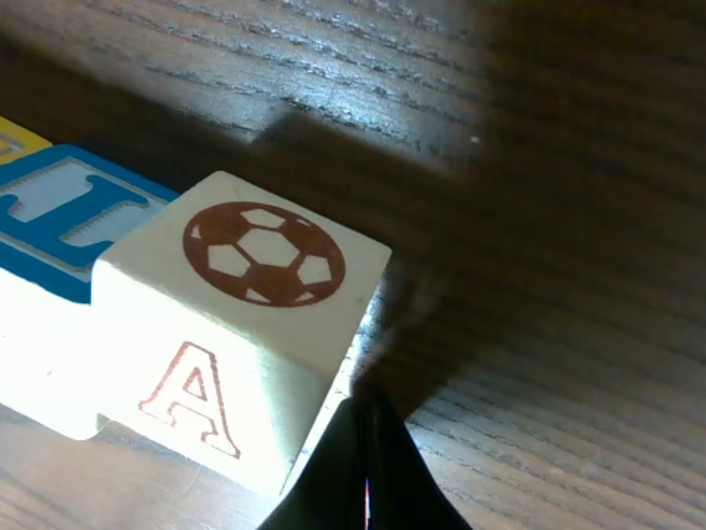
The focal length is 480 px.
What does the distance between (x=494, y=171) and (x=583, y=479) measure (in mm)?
63

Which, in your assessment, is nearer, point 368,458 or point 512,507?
point 368,458

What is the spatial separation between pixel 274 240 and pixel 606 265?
4.7 cm

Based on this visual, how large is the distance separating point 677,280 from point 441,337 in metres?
0.036

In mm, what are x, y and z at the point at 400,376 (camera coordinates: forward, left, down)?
(89, -9, 21)

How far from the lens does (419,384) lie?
0.088 metres

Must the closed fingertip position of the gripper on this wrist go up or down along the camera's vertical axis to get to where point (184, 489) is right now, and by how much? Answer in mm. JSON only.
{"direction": "down", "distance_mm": 28}

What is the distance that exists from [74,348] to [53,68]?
0.148 feet

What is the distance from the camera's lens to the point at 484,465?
9.4 cm

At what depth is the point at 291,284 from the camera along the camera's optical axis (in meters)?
0.064

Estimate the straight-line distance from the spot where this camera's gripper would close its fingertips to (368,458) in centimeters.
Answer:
2.2

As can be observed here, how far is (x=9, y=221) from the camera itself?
0.222 feet

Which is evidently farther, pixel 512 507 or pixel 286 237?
pixel 512 507

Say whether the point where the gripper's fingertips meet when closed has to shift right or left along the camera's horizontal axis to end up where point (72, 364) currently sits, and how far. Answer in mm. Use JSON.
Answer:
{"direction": "left", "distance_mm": 41}

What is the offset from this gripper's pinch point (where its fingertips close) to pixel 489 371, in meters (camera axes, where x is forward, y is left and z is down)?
(-0.013, -0.022, -0.016)

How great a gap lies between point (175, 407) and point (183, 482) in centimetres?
8.0

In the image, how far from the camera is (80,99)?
0.078 meters

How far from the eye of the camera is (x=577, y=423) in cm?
8.3

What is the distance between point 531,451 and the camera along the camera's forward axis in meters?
0.089

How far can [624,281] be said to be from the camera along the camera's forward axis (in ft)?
0.221

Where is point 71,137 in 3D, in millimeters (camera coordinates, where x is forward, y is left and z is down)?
(82, 48, -22)

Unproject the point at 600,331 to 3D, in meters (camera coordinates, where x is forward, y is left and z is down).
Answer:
(0.072, -0.038, 0.010)

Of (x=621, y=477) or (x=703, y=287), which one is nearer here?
(x=703, y=287)

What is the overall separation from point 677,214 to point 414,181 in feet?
0.114

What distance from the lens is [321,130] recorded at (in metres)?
0.069
